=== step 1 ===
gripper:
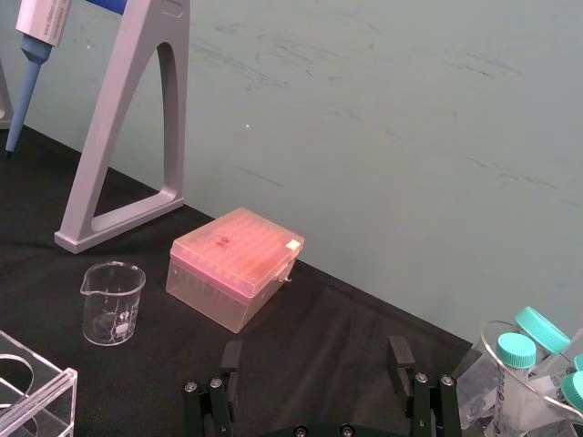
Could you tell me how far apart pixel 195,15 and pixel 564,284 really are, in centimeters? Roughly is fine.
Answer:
I'd say 82 centimetres.
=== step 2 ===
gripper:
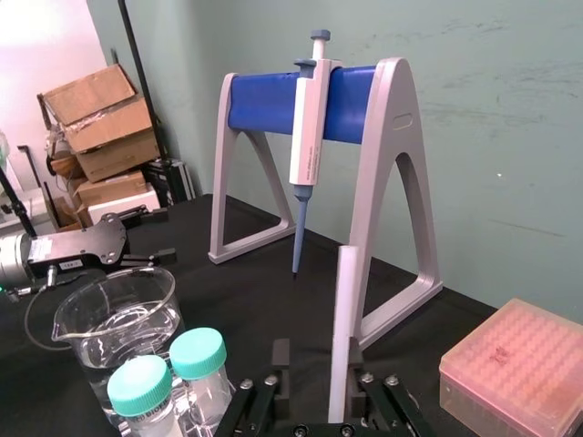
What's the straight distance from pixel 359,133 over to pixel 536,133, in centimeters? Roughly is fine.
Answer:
My estimate is 39 centimetres.
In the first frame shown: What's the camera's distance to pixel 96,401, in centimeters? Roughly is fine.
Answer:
22 centimetres.
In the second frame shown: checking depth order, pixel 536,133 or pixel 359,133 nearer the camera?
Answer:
The closer one is pixel 359,133.
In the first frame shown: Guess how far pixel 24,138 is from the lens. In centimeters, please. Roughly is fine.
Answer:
Pixel 24,138 sits about 49 centimetres away.
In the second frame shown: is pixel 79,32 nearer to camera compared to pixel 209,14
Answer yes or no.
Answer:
no
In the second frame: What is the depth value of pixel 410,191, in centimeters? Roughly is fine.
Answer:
Approximately 37 centimetres.
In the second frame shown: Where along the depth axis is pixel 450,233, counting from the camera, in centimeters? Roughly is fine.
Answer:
It's 74 centimetres away.
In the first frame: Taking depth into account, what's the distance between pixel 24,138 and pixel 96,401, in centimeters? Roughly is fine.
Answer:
It comes to 43 centimetres.
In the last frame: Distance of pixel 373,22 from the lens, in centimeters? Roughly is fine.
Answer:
Approximately 70 centimetres.
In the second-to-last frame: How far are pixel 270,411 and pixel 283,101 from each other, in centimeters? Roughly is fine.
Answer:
Just about 55 centimetres.
